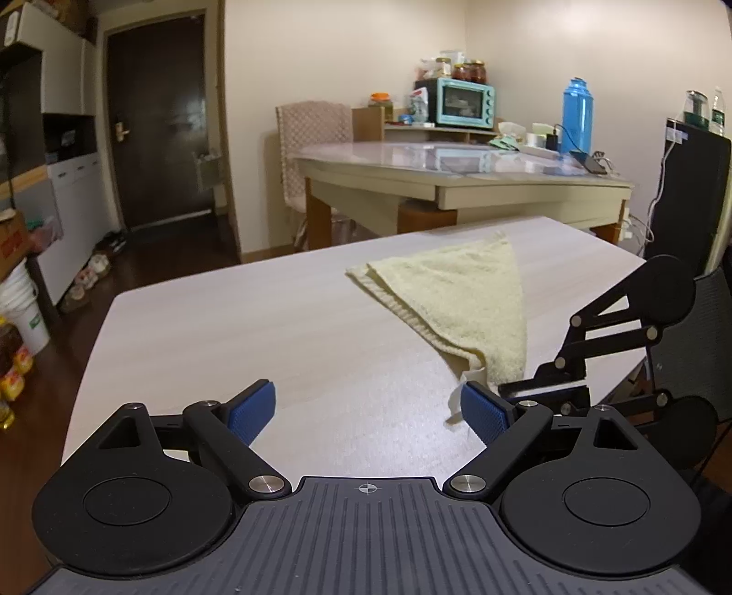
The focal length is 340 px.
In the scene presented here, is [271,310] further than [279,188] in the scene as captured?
No

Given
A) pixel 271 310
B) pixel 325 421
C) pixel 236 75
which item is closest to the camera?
pixel 325 421

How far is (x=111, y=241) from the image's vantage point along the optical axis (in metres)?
2.249

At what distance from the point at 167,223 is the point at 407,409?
3.375 meters

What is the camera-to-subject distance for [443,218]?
59.1 cm

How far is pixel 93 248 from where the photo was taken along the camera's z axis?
203.5 cm

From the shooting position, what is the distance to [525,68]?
4.936 feet

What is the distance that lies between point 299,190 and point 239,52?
87.9cm

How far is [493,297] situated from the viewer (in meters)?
0.346

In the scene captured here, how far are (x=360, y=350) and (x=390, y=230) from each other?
0.434 metres

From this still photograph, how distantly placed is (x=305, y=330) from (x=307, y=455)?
0.446ft

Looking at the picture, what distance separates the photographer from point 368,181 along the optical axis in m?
0.611

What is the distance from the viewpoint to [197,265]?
1.998 meters

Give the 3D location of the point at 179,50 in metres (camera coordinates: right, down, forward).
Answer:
(-1.735, -2.293, 2.146)

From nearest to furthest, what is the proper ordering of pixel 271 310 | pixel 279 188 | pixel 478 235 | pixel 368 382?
1. pixel 368 382
2. pixel 271 310
3. pixel 478 235
4. pixel 279 188

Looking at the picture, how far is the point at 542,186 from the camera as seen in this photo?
66.0cm

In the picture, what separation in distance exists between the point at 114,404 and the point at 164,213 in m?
3.273

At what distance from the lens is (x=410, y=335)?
0.982 ft

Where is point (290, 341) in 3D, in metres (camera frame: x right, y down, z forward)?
(-0.067, 0.037, 0.291)

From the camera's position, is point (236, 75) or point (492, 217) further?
point (236, 75)

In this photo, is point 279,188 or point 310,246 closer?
point 310,246

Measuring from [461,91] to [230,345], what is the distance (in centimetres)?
203.3

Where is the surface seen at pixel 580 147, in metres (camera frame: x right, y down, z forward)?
(0.779, -0.557, 0.986)
